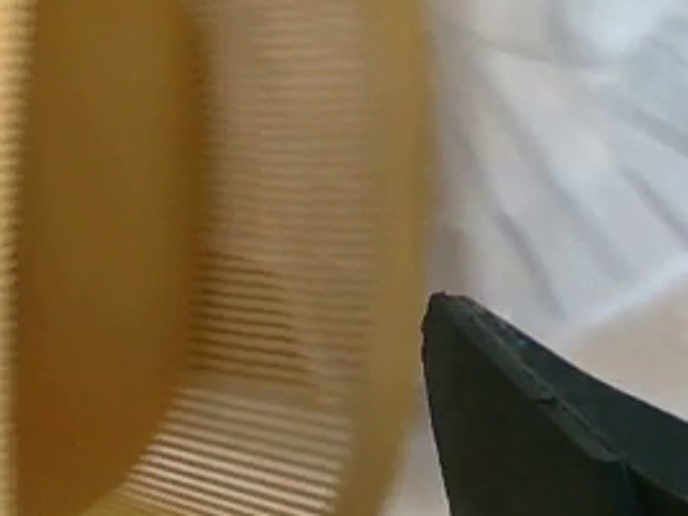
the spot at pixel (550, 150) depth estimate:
38.6cm
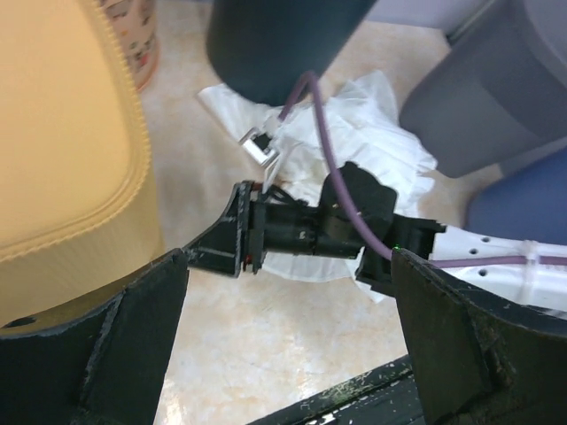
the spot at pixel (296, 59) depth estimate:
51.2cm
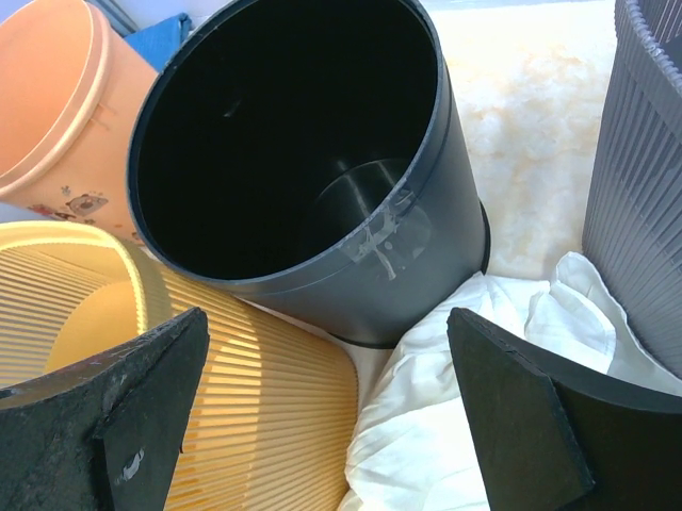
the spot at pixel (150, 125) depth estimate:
30.6cm
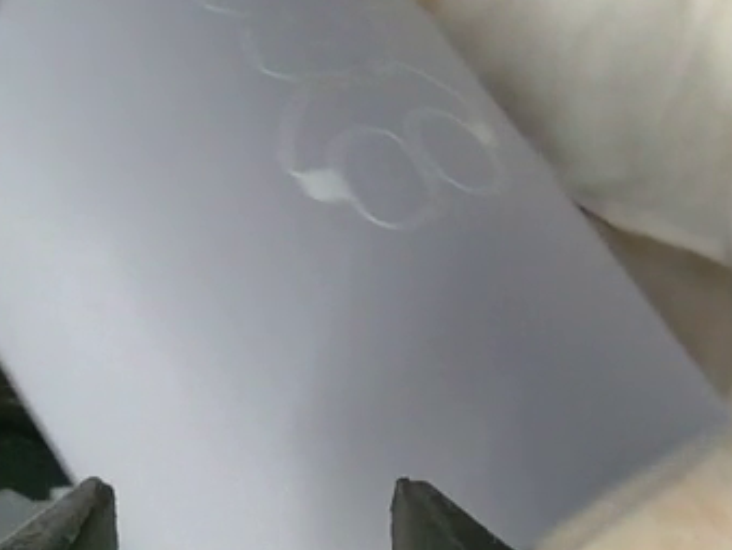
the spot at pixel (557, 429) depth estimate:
22.4cm
